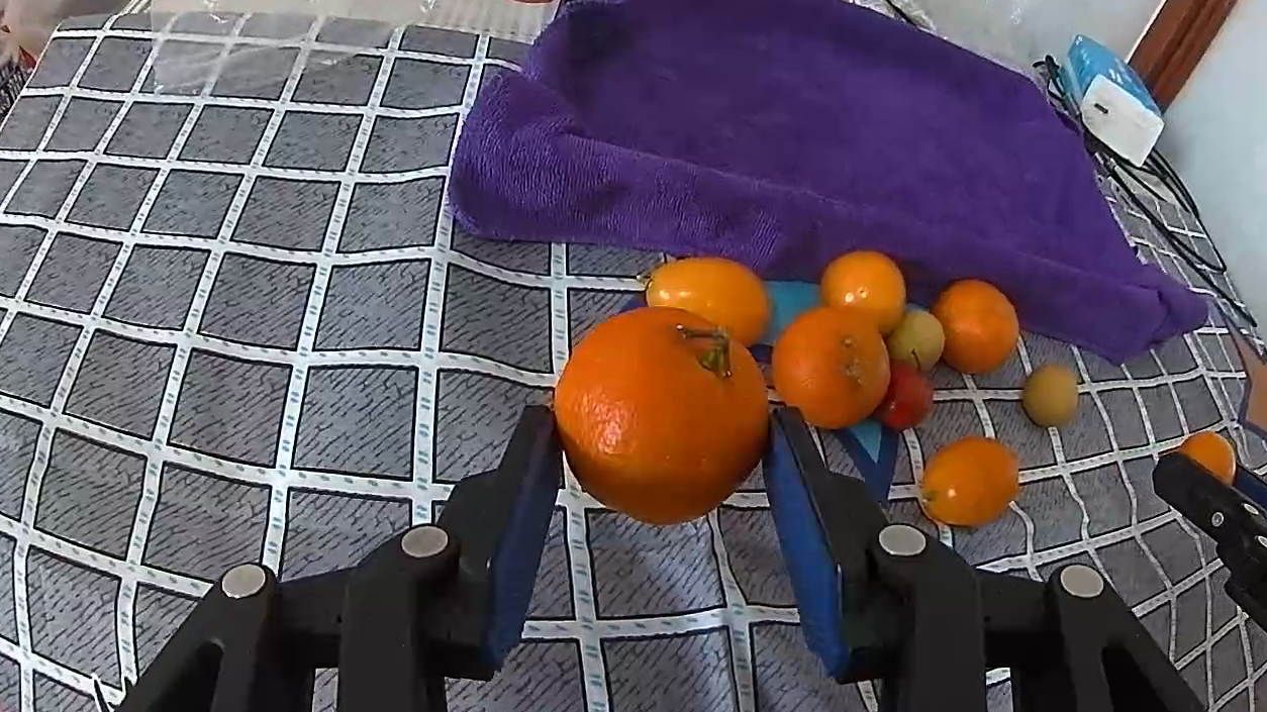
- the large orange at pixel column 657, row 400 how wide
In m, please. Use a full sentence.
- The estimated width of the large orange at pixel column 657, row 400 is 0.038 meters.
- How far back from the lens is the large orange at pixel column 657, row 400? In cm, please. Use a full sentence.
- Measured from the camera, the large orange at pixel column 657, row 400 is 10.3 centimeters away.
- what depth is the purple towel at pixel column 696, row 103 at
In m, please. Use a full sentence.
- Looking through the camera, the purple towel at pixel column 696, row 103 is about 0.295 meters away.
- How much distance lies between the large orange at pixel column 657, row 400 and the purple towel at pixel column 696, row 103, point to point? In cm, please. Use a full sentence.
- A string stretched from the large orange at pixel column 657, row 400 to the purple towel at pixel column 696, row 103 would measure 21.8 centimeters.
